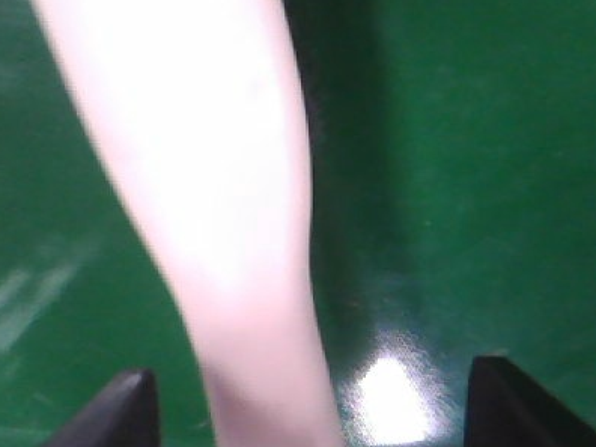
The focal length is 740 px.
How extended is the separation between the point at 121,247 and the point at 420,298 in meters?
0.081

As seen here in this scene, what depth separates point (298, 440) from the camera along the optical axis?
5.75 inches

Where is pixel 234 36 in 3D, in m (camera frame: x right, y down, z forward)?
(-0.010, -0.029, 0.115)

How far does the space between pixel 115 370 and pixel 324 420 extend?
83mm

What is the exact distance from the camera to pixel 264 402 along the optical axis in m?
0.144

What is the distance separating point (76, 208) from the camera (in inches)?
7.65

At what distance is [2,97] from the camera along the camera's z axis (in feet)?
0.607

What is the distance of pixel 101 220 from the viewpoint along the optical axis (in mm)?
195

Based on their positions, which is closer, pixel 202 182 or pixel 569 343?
pixel 202 182

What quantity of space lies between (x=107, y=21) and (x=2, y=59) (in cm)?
8.2

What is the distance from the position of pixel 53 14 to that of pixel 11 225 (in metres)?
0.093

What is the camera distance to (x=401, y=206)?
0.191 m

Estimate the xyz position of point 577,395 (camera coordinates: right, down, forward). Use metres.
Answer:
(0.078, 0.048, 0.208)

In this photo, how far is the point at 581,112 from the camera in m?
0.180

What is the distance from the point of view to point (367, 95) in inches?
7.13

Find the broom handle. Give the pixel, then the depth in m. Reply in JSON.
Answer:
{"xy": [202, 166], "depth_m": 0.116}

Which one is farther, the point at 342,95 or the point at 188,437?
the point at 188,437

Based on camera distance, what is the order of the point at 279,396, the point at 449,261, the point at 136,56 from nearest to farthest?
the point at 136,56, the point at 279,396, the point at 449,261
